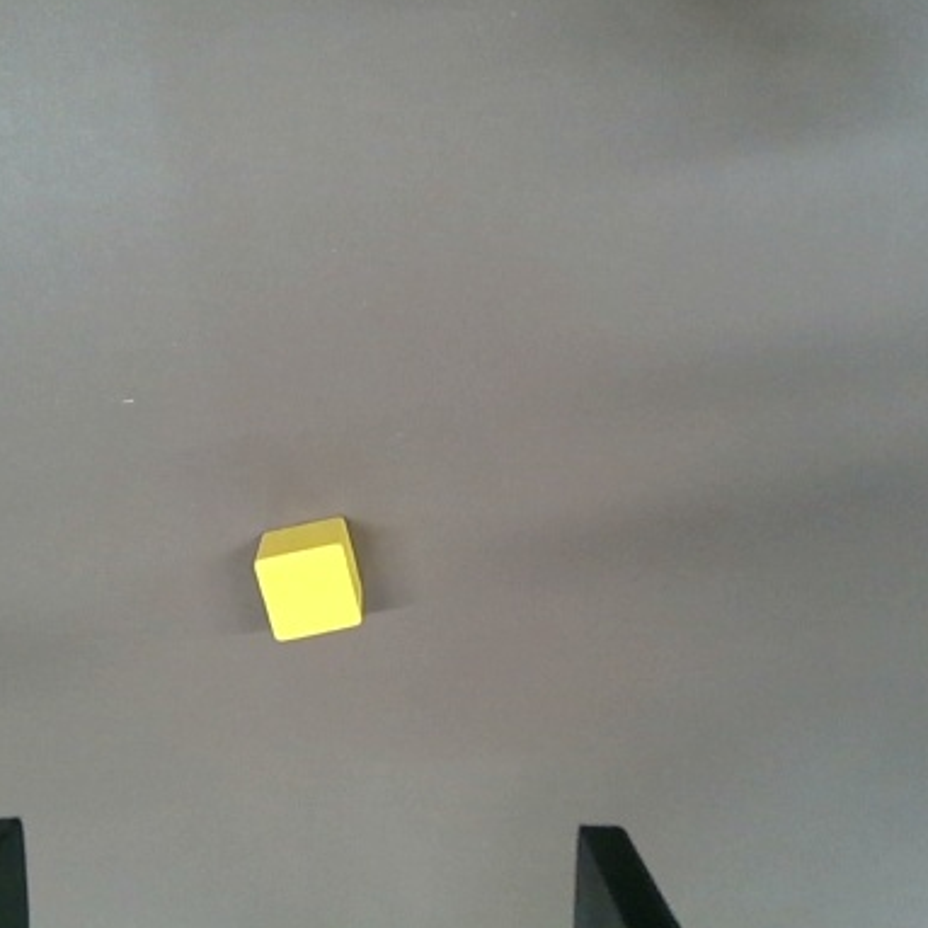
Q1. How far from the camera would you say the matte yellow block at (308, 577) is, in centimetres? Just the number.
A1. 50.6

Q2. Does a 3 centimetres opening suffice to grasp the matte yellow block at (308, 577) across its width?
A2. Nope.

